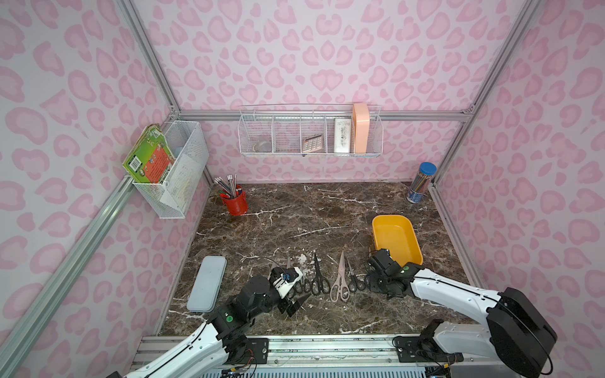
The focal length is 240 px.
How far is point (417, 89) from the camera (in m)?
0.921
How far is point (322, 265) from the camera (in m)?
0.939
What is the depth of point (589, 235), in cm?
59.2
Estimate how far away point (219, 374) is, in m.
0.716
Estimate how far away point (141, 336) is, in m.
0.777
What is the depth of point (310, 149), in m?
0.924
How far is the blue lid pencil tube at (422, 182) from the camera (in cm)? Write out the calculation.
True size ≈ 22.0 cm
Opposite edges: (411, 203), (432, 162)
Size in pixels = √((432 − 411)² + (203 − 162)²) = 46 px
Distance = focal length × true size / size in pixels = 240 × 22.0 / 46 = 114.8 cm
